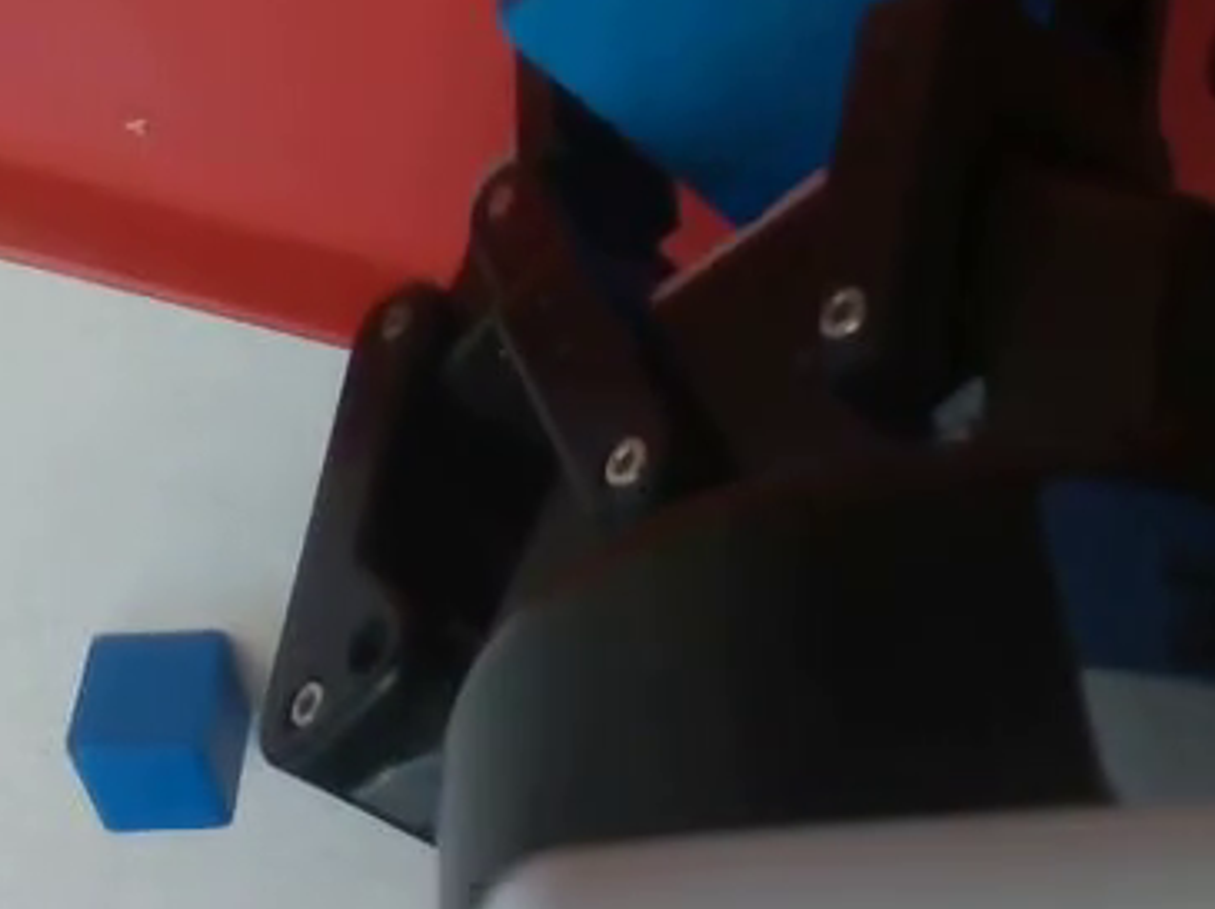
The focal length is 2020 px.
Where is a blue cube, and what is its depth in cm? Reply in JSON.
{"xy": [161, 704], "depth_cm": 41.7}
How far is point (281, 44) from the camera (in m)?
0.325
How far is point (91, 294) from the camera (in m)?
0.367
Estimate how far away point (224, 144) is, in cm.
33.9
